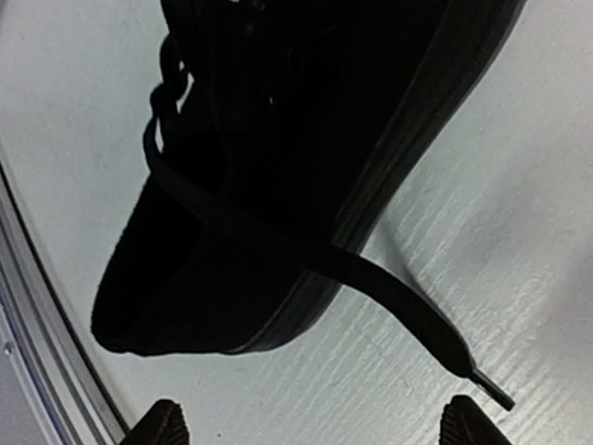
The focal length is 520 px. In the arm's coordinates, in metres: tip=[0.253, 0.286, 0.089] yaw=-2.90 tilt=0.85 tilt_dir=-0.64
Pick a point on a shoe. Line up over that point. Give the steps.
Shoe: at (306, 90)
Spot straight below the gripper: (471, 343)
Gap right in the image ≈ -0.034 m
Gap up in the image ≈ 0.082 m
Image right, in the arm's axes = (cos(yaw), sin(yaw)) = (cos(-2.90), sin(-2.90)) = (-0.971, -0.239)
Image up, in the arm's axes = (-sin(yaw), cos(yaw)) = (0.239, -0.971)
Move = gap right · image right + gap up · image up = -0.034 · (-0.971, -0.239) + 0.082 · (0.239, -0.971) = (0.053, -0.071) m
New position = tip + move = (0.253, 0.286) + (0.053, -0.071) = (0.306, 0.215) m
Length of the move = √(0.053² + (-0.071)²) = 0.089 m
Lined up before moving (within 0.02 m)? 0.089 ≥ 0.02, so no
